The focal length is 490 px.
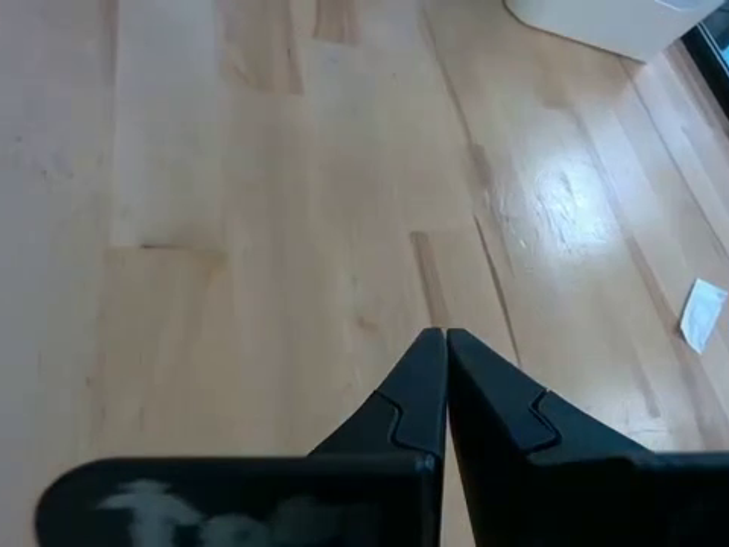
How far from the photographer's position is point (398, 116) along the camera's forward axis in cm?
28.6

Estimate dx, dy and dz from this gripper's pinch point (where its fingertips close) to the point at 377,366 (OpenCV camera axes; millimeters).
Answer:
(-15, 21, 103)

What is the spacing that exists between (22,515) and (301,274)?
0.120 m

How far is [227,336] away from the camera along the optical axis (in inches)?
7.64

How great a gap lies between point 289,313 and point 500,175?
0.162 meters

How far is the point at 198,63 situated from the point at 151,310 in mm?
131

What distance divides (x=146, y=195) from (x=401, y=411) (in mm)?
176

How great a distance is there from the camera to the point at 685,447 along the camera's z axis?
0.251m

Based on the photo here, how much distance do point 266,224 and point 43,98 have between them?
0.101 meters

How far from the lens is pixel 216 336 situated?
0.632 feet

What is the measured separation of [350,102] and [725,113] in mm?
428

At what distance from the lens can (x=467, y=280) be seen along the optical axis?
0.816 ft

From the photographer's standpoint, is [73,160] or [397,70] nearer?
[73,160]

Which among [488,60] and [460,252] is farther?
[488,60]

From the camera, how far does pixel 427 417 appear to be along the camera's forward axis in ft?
0.218

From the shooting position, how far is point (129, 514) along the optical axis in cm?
3.8

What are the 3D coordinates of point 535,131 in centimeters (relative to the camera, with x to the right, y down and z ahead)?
(11.7, -9.8, 33.0)

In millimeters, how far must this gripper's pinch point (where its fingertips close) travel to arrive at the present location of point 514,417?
42

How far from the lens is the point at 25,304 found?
17.5 cm

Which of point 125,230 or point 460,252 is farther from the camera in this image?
point 460,252

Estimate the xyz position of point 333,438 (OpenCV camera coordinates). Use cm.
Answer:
(-0.4, 2.1, 6.3)

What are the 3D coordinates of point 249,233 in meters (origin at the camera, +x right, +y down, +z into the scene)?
(-0.048, -0.017, 0.217)

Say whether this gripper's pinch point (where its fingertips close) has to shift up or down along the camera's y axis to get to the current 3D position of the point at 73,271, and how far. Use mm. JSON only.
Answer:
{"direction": "up", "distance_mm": 19}

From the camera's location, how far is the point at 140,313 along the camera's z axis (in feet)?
0.612

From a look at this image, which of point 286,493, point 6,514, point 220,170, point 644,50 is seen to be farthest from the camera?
point 644,50

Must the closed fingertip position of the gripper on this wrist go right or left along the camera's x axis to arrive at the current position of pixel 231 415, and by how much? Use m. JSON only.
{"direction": "left", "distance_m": 0.068}

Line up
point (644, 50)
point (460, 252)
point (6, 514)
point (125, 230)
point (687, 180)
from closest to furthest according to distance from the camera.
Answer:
point (6, 514), point (125, 230), point (460, 252), point (687, 180), point (644, 50)
